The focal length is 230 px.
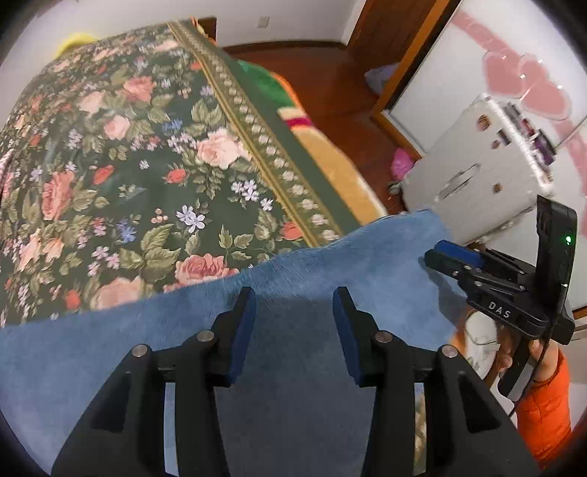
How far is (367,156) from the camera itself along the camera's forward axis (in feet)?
3.325

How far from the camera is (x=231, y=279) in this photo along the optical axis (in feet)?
0.495

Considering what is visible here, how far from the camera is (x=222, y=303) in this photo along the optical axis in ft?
0.457

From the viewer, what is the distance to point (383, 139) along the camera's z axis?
43.03 inches

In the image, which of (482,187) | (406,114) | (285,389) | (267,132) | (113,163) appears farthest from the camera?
(406,114)

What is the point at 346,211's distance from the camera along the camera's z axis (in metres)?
0.237

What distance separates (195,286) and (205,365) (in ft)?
0.273

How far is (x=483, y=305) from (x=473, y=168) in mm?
634

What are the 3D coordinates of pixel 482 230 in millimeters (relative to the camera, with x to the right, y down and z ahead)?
(619, -24, 556)

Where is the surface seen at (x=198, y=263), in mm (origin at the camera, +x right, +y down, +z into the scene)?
(-77, 20, 172)

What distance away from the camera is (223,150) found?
227 millimetres

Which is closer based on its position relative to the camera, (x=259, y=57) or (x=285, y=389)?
(x=285, y=389)

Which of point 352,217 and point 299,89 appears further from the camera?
point 299,89

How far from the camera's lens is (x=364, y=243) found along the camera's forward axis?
198 mm

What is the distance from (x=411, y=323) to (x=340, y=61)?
77.90 inches

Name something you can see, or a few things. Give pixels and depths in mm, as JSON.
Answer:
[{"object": "bed", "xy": [119, 153], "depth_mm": 186}]

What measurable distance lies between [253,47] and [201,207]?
172.8 centimetres

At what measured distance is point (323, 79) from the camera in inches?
48.37
